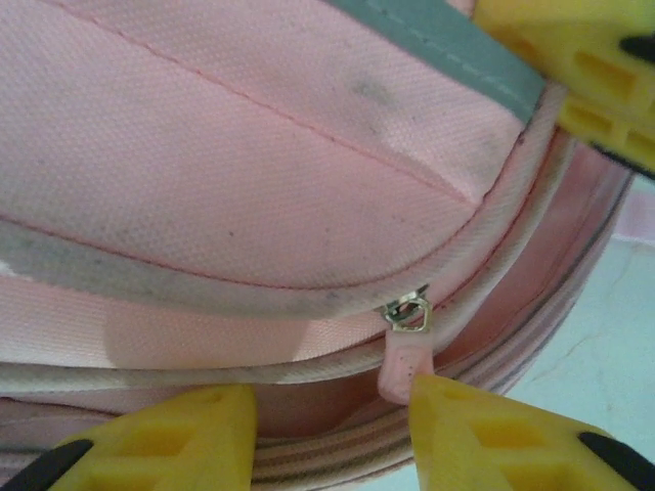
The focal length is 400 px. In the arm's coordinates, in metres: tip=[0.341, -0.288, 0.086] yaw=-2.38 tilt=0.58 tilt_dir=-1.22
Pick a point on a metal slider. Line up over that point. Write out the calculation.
Metal slider: pixel (409, 312)
Going straight down, the gripper lands at: (330, 389)
Gap right in the image ≈ 0.014 m
Gap up in the image ≈ 0.020 m
Image right, in the arm's axes = (cos(yaw), sin(yaw)) = (cos(-2.38), sin(-2.38)) = (-0.724, -0.690)
Image up, in the arm's axes = (-sin(yaw), cos(yaw)) = (0.690, -0.724)
Move = gap right · image right + gap up · image up = 0.014 · (-0.724, -0.690) + 0.020 · (0.690, -0.724) = (0.004, -0.024) m
Target = tip + move = (0.341, -0.288) + (0.004, -0.024) = (0.345, -0.312) m
Length of the move = √(0.004² + (-0.024)²) = 0.024 m
Lined up before the move (within 0.02 m)? 0.024 ≥ 0.02, so no
